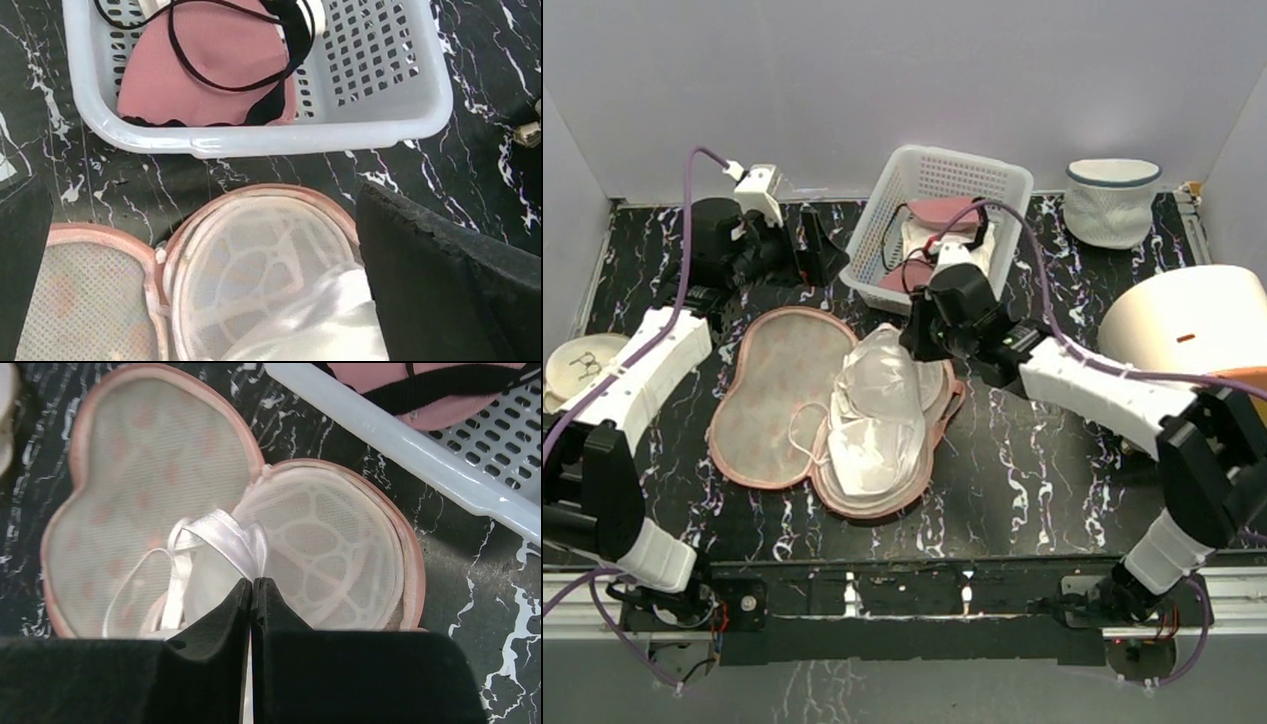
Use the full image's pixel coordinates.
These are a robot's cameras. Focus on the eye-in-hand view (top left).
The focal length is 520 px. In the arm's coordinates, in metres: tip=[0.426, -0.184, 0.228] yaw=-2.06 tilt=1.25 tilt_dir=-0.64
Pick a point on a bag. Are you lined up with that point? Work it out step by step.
Bag: at (92, 314)
Where the gripper would land if it went straight down: (84, 256)
Offset right in the picture ≈ 0.011 m
Offset up in the picture ≈ -0.034 m
Picture right, in the arm's axes = (cos(yaw), sin(yaw)) = (cos(-2.06), sin(-2.06)) = (-0.470, -0.883)
Picture up, in the arm's axes = (-sin(yaw), cos(yaw)) = (0.883, -0.470)
Move = offset right × picture right + offset up × picture up = 0.011 × (-0.470, -0.883) + (-0.034) × (0.883, -0.470) = (-0.035, 0.006) m
New position = tip + move = (0.426, -0.184) + (-0.035, 0.006) = (0.391, -0.178) m
Distance to move = √((-0.035)² + 0.006²) = 0.036 m
Lined up (within 0.02 m)? 0.036 ≥ 0.02, so no
